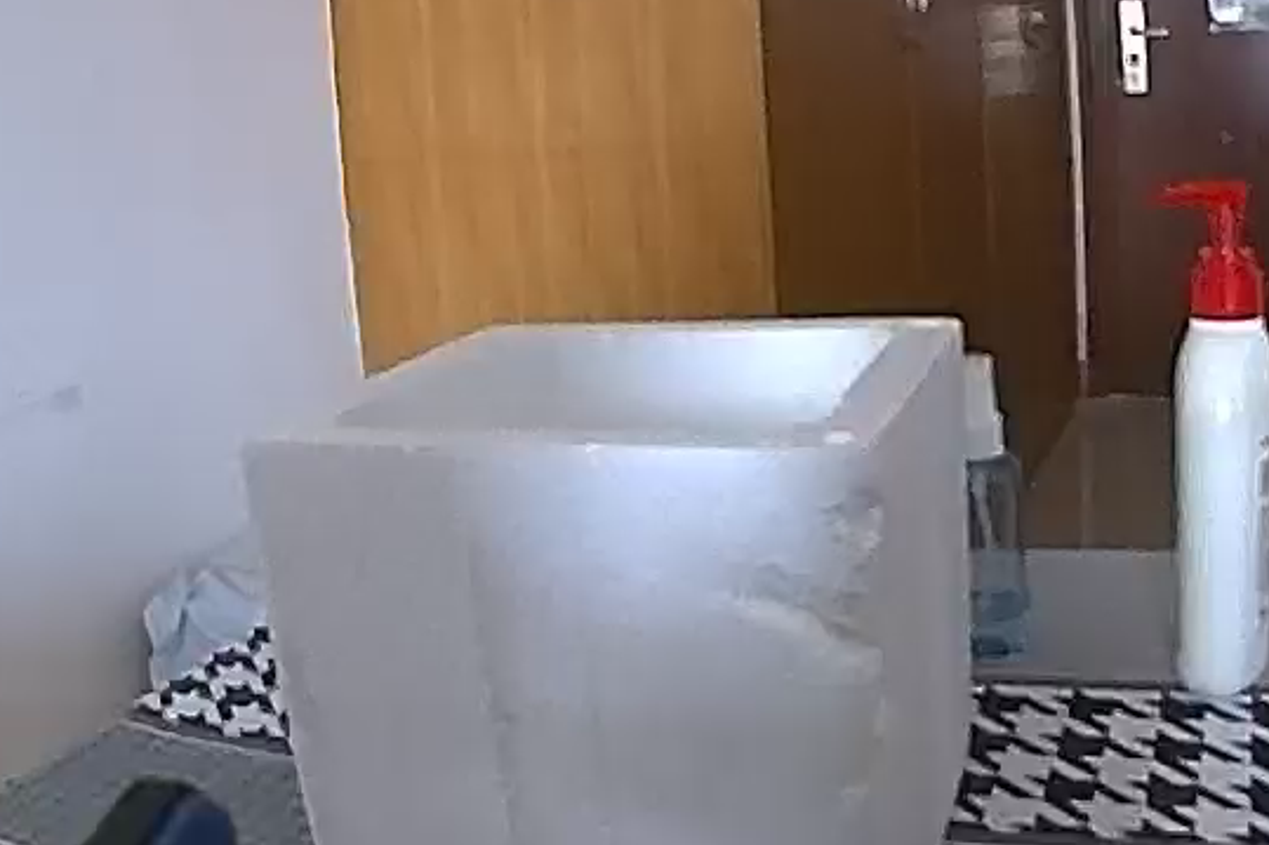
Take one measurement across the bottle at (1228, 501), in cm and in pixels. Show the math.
Actual size ≈ 19.9 cm
Edges: (1220, 181), (1233, 694)
Size in the image = √((1233 − 1220)² + (694 − 181)²) = 513 px
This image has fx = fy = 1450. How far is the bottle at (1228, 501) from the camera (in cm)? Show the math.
Distance = focal length × actual size ÷ size in the image = 1450 × 19.9 ÷ 513 = 56.2 cm
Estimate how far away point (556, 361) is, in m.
0.52
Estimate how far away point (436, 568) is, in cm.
36.4
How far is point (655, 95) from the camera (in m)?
1.65
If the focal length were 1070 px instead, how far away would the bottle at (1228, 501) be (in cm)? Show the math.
Distance = focal length × actual size ÷ size in the image = 1070 × 19.9 ÷ 513 = 41.5 cm
